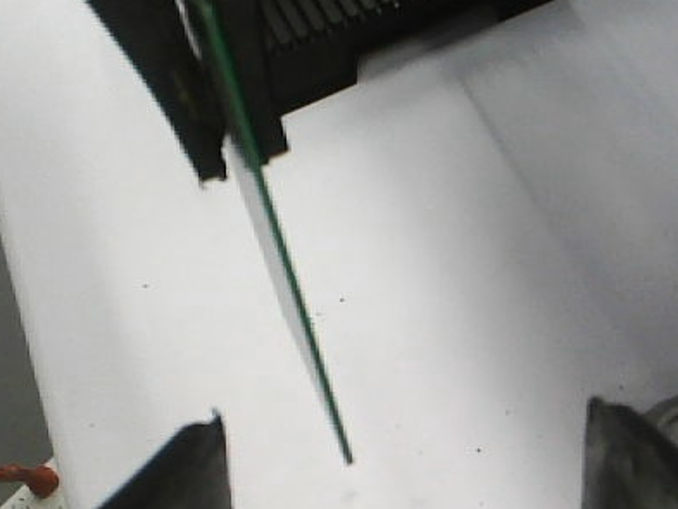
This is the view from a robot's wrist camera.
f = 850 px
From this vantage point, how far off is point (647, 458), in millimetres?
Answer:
94mm.
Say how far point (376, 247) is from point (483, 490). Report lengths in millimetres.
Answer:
About 122mm apart.
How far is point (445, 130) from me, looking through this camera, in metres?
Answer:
Close to 0.424m.
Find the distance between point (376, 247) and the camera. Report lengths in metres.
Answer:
Roughly 0.399m from the viewpoint.
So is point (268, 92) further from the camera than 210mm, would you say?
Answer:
No.
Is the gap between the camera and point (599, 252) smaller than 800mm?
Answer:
Yes.
